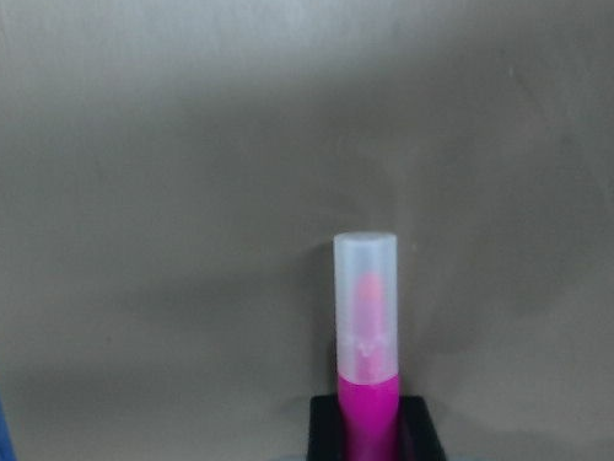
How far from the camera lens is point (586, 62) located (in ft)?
0.441

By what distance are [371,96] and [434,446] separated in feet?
0.284

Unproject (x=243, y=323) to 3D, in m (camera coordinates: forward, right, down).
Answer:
(0.167, -0.018, 0.027)

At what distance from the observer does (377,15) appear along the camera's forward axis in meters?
0.144

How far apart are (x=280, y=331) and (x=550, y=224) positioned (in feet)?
0.259

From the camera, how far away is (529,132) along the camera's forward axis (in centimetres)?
14.0

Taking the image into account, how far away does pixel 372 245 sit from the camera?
0.453 feet

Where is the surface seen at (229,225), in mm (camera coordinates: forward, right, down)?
(163, -22, -1)

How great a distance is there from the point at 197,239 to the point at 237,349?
3.5cm

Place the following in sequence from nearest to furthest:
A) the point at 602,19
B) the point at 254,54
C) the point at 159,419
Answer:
the point at 602,19 → the point at 254,54 → the point at 159,419

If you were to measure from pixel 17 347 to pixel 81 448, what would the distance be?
0.039 m

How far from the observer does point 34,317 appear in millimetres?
183

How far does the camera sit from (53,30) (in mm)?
165

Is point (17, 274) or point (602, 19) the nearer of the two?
point (602, 19)

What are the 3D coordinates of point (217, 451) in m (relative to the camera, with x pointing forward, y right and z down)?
(0.176, -0.027, 0.068)

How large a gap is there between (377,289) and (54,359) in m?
0.111

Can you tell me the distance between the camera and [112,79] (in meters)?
0.163

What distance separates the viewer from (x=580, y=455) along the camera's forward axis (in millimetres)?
151

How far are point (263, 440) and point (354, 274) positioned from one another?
0.066 metres

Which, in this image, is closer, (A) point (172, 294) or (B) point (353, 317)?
(B) point (353, 317)

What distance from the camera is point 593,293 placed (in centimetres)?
14.3

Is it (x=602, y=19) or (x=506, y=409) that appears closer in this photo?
(x=602, y=19)

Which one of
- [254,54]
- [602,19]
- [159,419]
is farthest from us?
[159,419]
